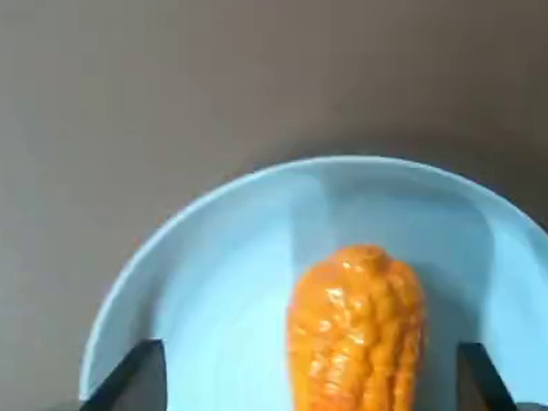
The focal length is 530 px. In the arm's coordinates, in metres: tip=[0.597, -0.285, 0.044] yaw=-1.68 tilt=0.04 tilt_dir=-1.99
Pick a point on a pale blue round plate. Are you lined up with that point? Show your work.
Pale blue round plate: at (212, 287)
Spot straight below the gripper: (314, 347)
Gap right in the image: about -0.038 m
Gap up in the image: about 0.006 m
Image right, in the arm's axes = (cos(yaw), sin(yaw)) = (cos(-1.68), sin(-1.68)) = (-0.109, -0.994)
Image up, in the arm's axes = (-sin(yaw), cos(yaw)) = (0.994, -0.109)
Move = gap right * image right + gap up * image up = -0.038 * (-0.109, -0.994) + 0.006 * (0.994, -0.109) = (0.010, 0.037) m
New position = tip + move = (0.597, -0.285) + (0.010, 0.037) = (0.607, -0.248) m
Distance to move = sqrt(0.010^2 + 0.037^2) = 0.038 m
Lined up (within 0.02 m)? 0.038 >= 0.02, so no
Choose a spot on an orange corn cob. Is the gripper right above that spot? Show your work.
Orange corn cob: at (355, 342)
Spot straight below the gripper: (314, 347)
Gap right in the image: about 0.012 m
Gap up in the image: about 0.002 m
Image right, in the arm's axes = (cos(yaw), sin(yaw)) = (cos(-1.68), sin(-1.68)) = (-0.109, -0.994)
Image up, in the arm's axes = (-sin(yaw), cos(yaw)) = (0.994, -0.109)
Move = gap right * image right + gap up * image up = 0.012 * (-0.109, -0.994) + 0.002 * (0.994, -0.109) = (0.001, -0.012) m
New position = tip + move = (0.597, -0.285) + (0.001, -0.012) = (0.598, -0.297) m
Distance to move = sqrt(0.001^2 + (-0.012)^2) = 0.012 m
Lined up (within 0.02 m)? 0.012 < 0.02, so yes
